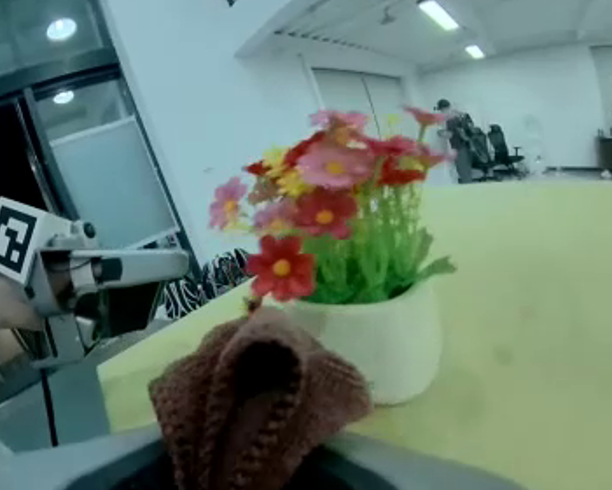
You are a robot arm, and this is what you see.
From this vantage point, how far off is the spot at pixel (173, 310)?
Answer:
2.11m
From this vantage point, how far off is the spot at pixel (58, 191)?
Answer:
1.63m
From this vantage point, how far off is the spot at pixel (252, 46)?
Answer:
2.62m
From this vantage point, how far off is the spot at pixel (91, 203)?
Answer:
1.92m
From this vantage point, how far off is the spot at pixel (277, 77)?
Answer:
3.07m
From this vantage point, how far off is the spot at pixel (278, 60)?
Answer:
3.08m
I want to know how far the spot at pixel (238, 72) is from the camera.
Answer:
2.68m
